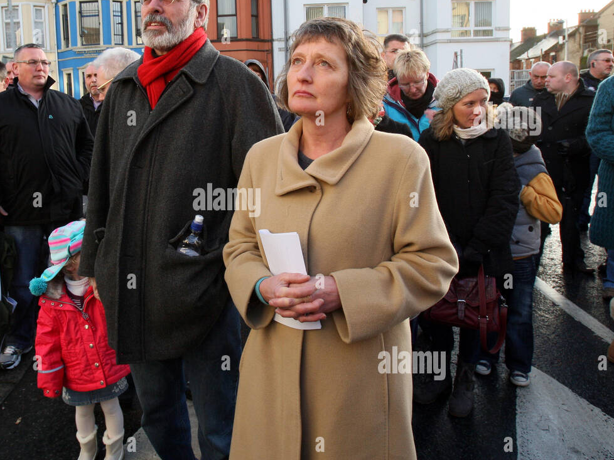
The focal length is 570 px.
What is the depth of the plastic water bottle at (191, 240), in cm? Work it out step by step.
Edge pixels: (202, 215), (183, 254)
True span: about 18.0 cm
Apparent span = sqrt((202 - 183)^2 + (254 - 215)^2) = 43 px
Distance = focal length * true span / apparent span = 570 * 18.0 / 43 = 238.6 cm
